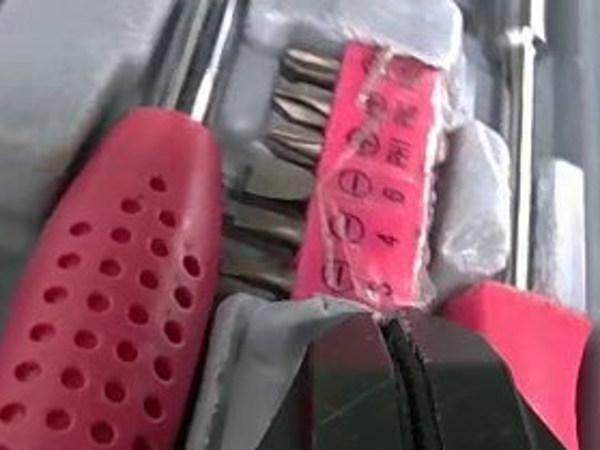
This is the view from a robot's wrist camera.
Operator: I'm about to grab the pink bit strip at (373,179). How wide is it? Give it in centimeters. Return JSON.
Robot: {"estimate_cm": 1.7}
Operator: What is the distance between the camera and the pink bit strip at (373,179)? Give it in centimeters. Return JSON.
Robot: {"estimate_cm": 12.0}
